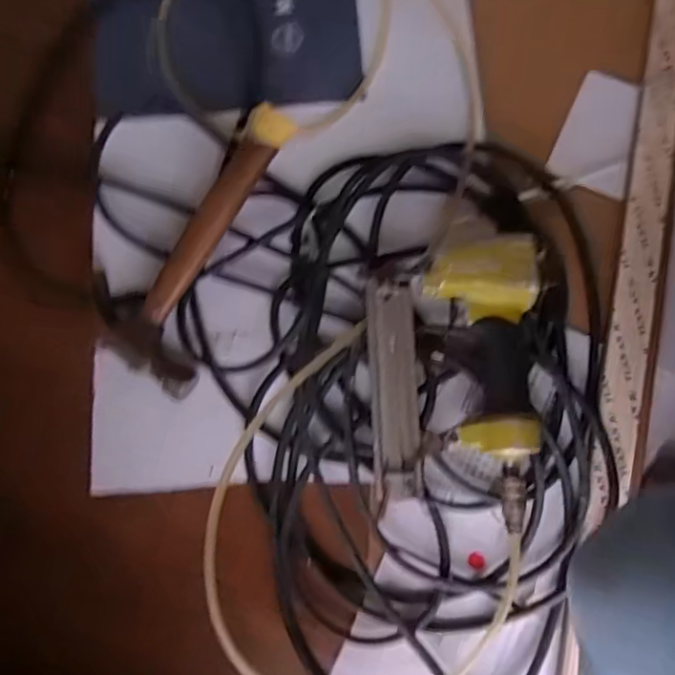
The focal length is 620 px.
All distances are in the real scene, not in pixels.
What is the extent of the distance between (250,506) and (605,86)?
58.4 cm

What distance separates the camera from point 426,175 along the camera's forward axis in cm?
65.0

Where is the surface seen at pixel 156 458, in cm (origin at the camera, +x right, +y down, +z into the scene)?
(-18.1, 12.1, 62.0)

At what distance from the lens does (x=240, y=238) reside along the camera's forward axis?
2.069ft

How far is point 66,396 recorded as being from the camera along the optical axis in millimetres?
676

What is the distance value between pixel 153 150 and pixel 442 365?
38.5 cm

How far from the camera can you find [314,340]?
2.065 ft

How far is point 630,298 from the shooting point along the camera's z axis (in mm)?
617

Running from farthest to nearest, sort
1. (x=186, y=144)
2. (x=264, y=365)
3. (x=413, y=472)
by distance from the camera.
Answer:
(x=186, y=144) > (x=264, y=365) > (x=413, y=472)

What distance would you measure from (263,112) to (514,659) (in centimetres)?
55.9

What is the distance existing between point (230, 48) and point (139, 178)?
254 mm

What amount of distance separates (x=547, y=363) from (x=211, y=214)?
1.226 feet

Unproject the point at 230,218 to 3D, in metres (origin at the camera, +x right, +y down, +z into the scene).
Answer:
(-0.109, -0.121, 0.630)

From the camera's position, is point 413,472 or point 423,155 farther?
point 423,155

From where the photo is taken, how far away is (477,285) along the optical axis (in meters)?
0.558

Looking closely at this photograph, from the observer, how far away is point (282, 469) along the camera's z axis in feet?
2.010

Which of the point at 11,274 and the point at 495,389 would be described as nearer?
the point at 495,389

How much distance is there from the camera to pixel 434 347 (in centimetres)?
60.3

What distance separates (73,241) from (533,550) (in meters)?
0.575

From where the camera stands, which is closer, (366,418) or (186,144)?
(366,418)

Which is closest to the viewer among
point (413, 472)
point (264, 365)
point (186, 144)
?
point (413, 472)

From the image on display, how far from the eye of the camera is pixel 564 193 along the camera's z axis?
658 mm

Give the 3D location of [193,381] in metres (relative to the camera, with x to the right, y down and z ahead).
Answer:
(-0.143, 0.043, 0.613)
